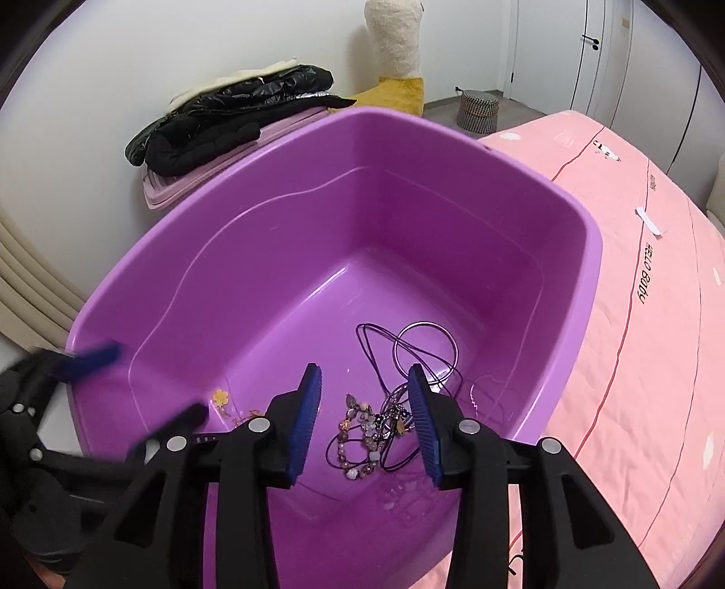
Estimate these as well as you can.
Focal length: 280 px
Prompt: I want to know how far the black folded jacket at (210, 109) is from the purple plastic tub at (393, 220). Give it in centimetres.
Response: 78

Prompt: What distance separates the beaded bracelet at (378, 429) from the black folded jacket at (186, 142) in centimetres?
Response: 90

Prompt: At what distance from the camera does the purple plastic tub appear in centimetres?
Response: 31

